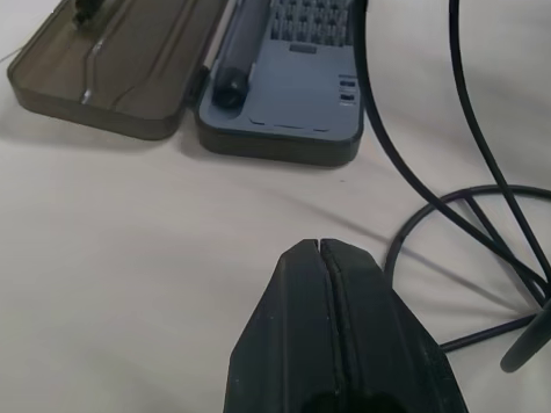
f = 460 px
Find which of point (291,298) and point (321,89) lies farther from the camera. Point (321,89).
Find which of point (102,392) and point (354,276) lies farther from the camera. Point (102,392).
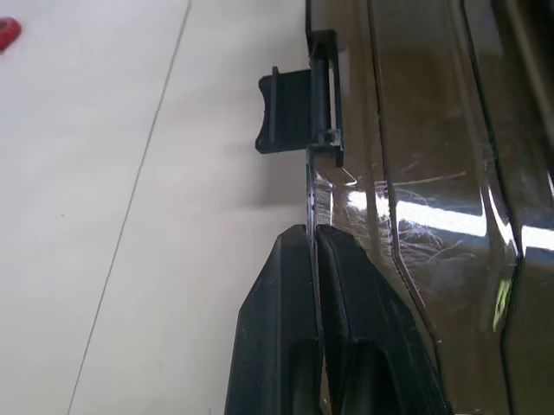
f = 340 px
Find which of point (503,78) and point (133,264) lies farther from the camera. Point (133,264).
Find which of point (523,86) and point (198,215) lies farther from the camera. Point (198,215).
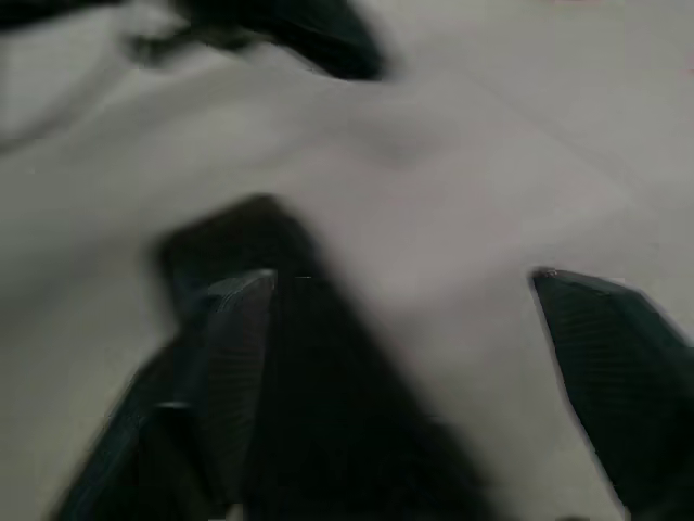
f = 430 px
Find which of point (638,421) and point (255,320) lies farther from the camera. Point (255,320).
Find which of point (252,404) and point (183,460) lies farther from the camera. Point (252,404).
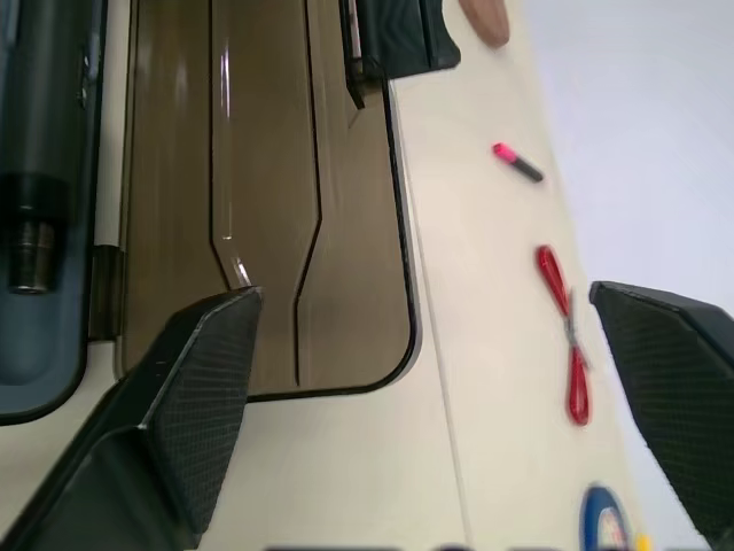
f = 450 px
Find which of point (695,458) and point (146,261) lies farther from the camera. Point (146,261).
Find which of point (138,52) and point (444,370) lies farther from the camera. Point (444,370).
